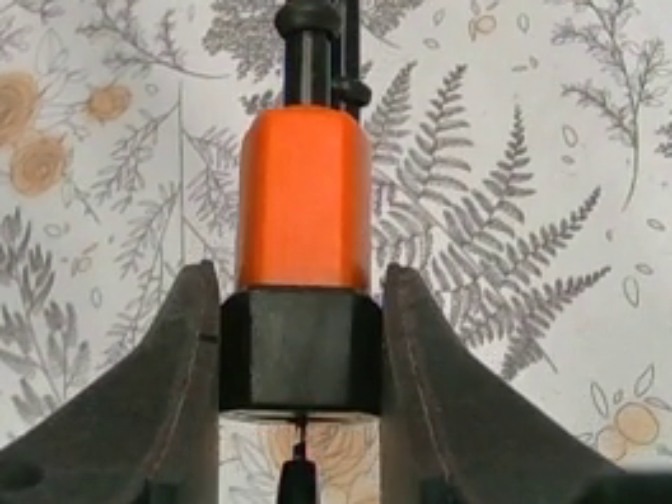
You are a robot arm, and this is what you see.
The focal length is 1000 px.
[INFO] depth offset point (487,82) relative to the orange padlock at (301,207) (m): 0.226
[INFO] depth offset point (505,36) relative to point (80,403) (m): 0.275
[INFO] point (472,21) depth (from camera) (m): 0.372
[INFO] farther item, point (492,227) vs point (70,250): point (70,250)
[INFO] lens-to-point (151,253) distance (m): 0.380
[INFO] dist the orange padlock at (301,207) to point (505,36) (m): 0.252
